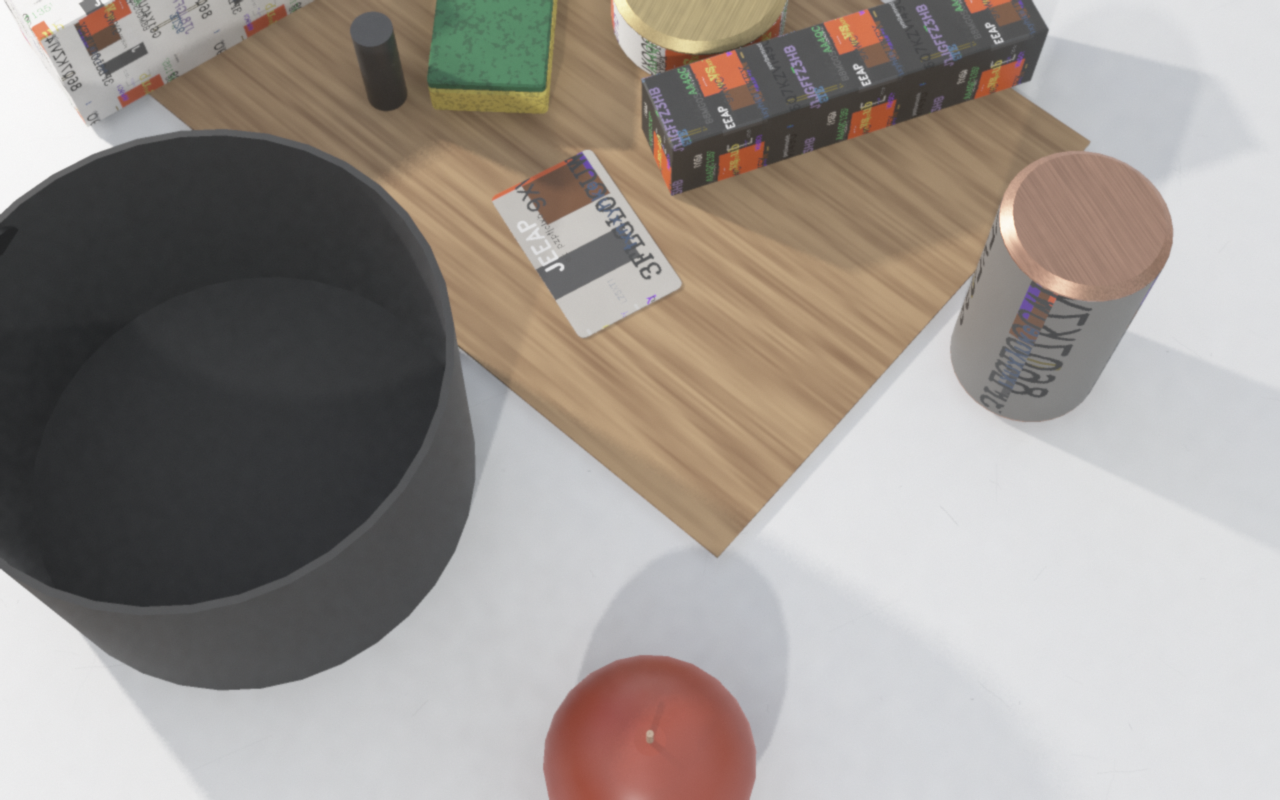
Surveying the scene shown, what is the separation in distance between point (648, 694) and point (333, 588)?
122 mm

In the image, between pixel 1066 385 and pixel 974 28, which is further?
pixel 974 28

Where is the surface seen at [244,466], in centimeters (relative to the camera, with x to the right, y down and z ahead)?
(-17.1, 2.9, 71.2)

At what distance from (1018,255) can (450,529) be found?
0.826ft

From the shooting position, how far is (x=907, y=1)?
76.4 centimetres

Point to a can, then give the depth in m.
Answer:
[1058, 283], 0.616 m

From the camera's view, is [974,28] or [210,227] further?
[974,28]

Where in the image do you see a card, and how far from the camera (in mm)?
(586, 243), 758 mm

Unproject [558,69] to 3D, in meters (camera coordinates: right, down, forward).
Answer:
(-0.040, -0.160, 0.799)

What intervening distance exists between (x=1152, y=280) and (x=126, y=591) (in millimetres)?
432

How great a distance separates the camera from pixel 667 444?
2.353 ft

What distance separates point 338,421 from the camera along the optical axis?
72.1cm

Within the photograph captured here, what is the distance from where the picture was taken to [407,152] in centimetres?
78.0

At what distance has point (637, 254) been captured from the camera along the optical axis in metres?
0.755

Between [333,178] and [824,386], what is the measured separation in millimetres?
231

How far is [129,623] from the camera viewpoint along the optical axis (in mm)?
583

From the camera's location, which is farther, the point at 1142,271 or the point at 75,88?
the point at 75,88

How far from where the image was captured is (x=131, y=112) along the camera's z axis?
79.3cm

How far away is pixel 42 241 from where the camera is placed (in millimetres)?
662
